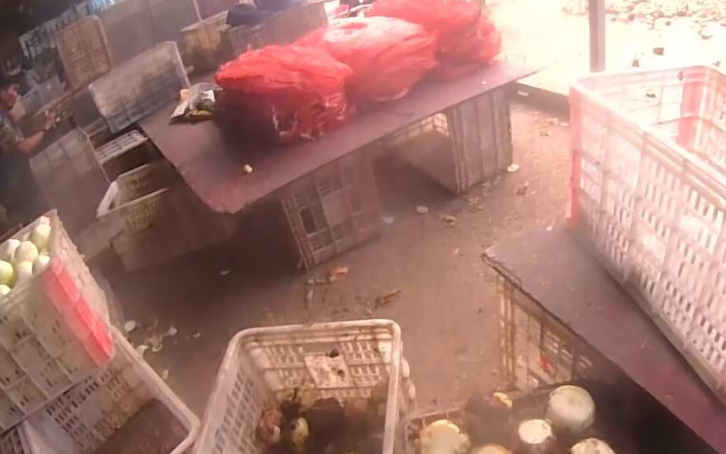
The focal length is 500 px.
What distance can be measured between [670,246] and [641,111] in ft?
0.83

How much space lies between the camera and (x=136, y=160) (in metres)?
1.81

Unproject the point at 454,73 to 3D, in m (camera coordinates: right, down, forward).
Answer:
(0.233, -0.416, 1.283)

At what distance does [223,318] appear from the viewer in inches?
50.48

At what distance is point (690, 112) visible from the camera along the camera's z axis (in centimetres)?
66.1

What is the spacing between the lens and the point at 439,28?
1.28m

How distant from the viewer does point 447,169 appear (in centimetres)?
142.0

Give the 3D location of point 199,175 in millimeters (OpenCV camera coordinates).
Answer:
(-421, -139, 1236)

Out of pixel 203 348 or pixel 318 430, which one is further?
pixel 203 348

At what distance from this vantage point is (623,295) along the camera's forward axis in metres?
0.62

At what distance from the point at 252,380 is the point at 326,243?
46.6 centimetres

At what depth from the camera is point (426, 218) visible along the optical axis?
129.3 cm

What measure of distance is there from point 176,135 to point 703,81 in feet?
4.76

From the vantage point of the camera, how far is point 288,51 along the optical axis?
1.34 m

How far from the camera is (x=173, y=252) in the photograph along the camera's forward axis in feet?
4.82

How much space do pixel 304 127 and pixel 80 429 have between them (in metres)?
0.94

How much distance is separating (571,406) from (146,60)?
2.00 meters

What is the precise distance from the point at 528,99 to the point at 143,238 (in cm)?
131.6

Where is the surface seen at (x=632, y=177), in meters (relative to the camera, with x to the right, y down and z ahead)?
(0.329, -0.070, 0.554)
